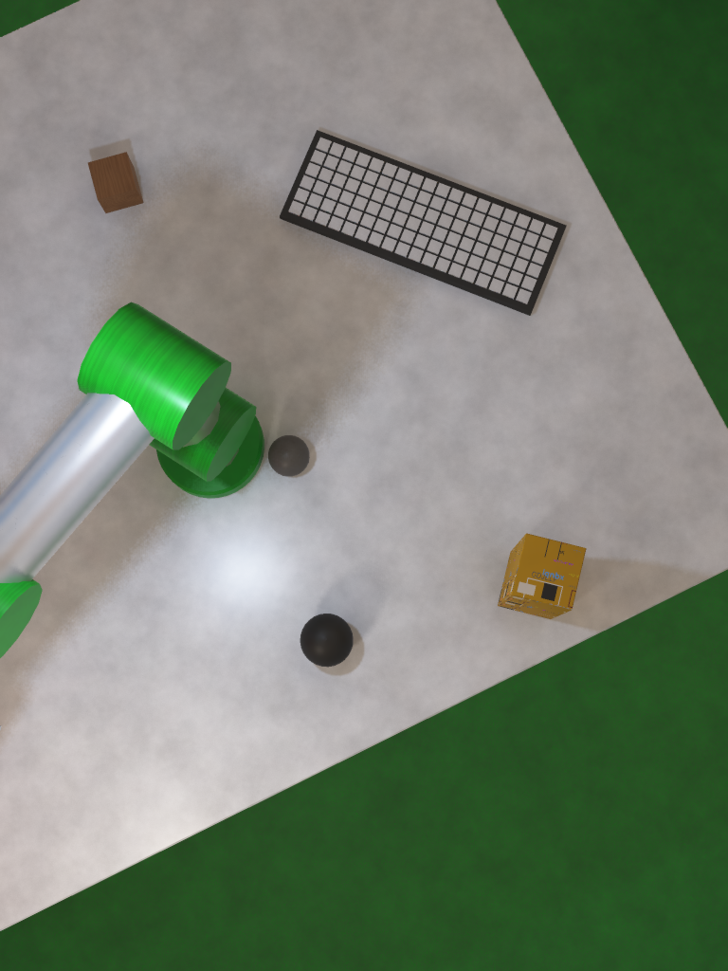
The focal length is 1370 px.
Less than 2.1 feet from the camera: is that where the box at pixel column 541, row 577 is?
no
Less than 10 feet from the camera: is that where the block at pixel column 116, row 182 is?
yes
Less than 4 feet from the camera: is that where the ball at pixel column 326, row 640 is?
no
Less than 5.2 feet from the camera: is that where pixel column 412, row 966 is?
no
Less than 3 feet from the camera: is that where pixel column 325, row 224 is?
no
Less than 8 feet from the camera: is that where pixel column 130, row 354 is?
yes
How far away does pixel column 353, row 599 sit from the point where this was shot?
5.8 feet
